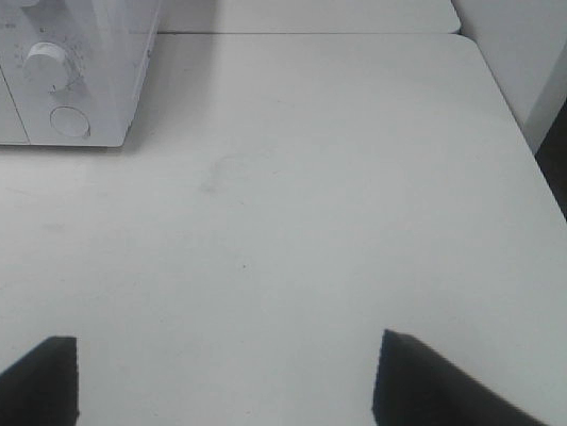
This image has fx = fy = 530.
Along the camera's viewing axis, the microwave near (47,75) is 44.5 centimeters out.
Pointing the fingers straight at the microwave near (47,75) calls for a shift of 14.2 centimeters to the left and 3.8 centimeters up.
